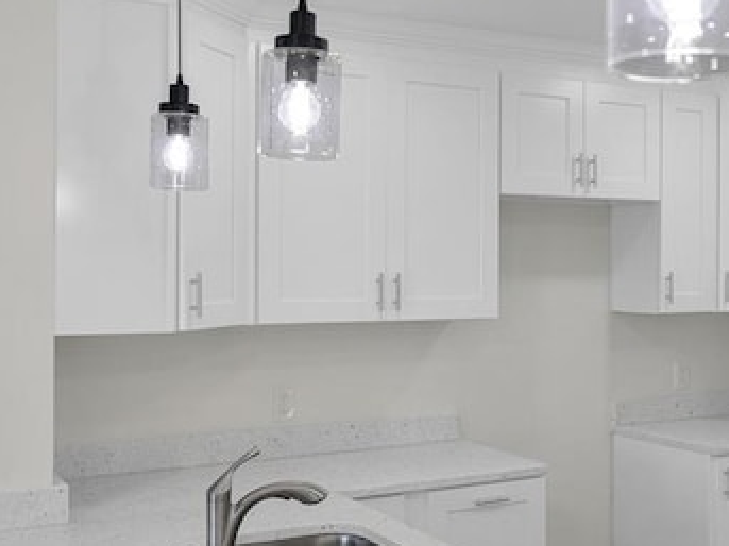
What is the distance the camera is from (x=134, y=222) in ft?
10.1

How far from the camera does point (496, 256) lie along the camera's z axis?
12.9 ft

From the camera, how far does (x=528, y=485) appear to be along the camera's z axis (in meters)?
3.73

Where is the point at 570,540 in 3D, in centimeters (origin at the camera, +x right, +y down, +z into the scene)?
(89, 116, 446)

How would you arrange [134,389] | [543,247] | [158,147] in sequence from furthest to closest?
[543,247] → [134,389] → [158,147]

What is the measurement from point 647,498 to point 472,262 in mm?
1343

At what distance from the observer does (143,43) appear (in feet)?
10.1

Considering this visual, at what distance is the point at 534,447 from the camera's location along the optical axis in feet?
14.5

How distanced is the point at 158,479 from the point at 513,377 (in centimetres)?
155

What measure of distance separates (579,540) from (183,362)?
6.27 feet

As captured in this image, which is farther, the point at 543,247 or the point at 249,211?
the point at 543,247

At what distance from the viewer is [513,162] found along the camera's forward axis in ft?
13.0

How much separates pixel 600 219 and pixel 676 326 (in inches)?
25.5

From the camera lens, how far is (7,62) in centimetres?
295

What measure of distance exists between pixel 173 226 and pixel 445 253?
3.65ft

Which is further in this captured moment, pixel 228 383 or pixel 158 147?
pixel 228 383

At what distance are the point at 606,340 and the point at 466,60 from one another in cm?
148

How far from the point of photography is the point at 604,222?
4567mm

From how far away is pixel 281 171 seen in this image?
356cm

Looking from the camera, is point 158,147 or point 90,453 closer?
point 158,147

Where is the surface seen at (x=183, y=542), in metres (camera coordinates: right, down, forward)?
(-0.45, 0.69, 2.73)

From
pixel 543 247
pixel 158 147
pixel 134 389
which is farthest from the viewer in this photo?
pixel 543 247

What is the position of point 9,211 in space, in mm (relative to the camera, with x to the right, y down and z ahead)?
(-952, -168, 2951)
